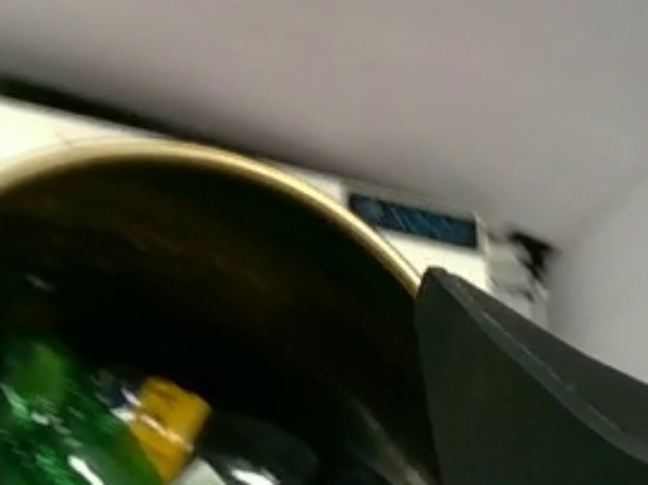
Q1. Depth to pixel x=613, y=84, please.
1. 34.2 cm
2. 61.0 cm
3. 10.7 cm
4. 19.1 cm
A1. 2

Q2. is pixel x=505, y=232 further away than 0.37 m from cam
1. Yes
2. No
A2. 1

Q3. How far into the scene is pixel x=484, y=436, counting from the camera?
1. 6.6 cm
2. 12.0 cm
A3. 2

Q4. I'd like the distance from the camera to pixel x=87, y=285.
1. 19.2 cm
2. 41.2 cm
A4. 2

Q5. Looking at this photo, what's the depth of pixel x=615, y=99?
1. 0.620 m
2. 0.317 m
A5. 1

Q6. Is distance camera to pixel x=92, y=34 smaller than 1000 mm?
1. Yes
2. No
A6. 1

